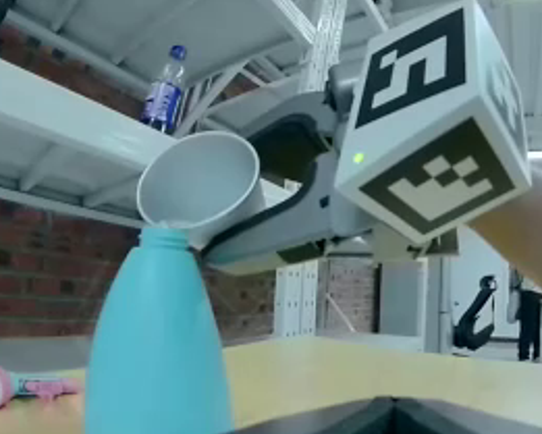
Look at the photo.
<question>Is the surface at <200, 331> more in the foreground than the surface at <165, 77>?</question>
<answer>yes</answer>
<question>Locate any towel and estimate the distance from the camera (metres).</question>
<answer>not in frame</answer>
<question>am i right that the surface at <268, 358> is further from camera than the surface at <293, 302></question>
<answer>no</answer>
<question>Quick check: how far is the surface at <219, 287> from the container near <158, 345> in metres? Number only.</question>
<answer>1.204</answer>
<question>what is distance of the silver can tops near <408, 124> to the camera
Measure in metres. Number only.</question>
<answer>can't see any silver can tops</answer>
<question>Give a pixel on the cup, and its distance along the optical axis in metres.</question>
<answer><200, 181>, 0.239 meters</answer>
